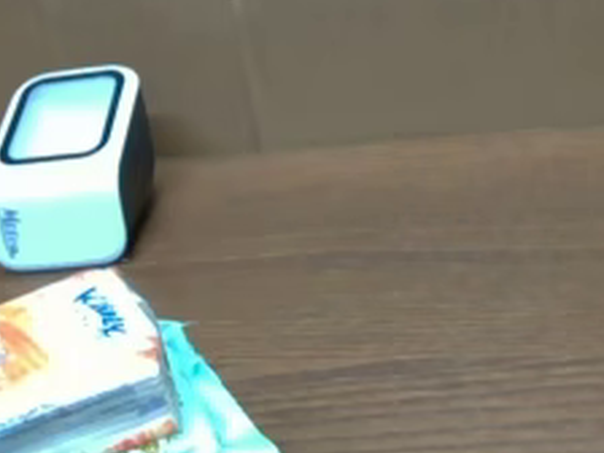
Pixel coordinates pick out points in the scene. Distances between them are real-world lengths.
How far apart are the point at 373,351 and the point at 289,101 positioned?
25.9 cm

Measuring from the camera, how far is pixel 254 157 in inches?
24.85

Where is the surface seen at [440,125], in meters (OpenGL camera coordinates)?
(0.097, 0.071, -0.610)

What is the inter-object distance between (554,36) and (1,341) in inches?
17.35

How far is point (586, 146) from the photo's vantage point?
56.0 cm

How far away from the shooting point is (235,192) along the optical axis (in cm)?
58.7

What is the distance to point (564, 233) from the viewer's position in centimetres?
47.5

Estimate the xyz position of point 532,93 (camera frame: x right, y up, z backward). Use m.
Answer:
(0.155, 0.090, -0.585)

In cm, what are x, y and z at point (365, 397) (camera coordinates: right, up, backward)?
(2.8, -7.5, -38.8)

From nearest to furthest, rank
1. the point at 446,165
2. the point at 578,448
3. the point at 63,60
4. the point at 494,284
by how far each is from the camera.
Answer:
1. the point at 578,448
2. the point at 494,284
3. the point at 446,165
4. the point at 63,60

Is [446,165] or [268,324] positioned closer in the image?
[268,324]

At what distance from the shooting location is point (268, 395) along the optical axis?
0.401 meters

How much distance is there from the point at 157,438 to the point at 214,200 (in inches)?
14.61

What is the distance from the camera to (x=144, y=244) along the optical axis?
54.7 cm

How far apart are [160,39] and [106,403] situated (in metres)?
0.447

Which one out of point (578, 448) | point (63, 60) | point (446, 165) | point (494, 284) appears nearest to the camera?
point (578, 448)

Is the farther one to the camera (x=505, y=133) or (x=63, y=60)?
(x=63, y=60)

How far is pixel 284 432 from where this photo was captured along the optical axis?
378 mm

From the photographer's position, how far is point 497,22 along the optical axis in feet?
1.857

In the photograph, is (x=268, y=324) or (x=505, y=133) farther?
(x=505, y=133)

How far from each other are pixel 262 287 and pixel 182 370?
0.238m

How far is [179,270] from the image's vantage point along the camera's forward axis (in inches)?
20.06

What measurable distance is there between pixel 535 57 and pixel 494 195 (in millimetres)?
112
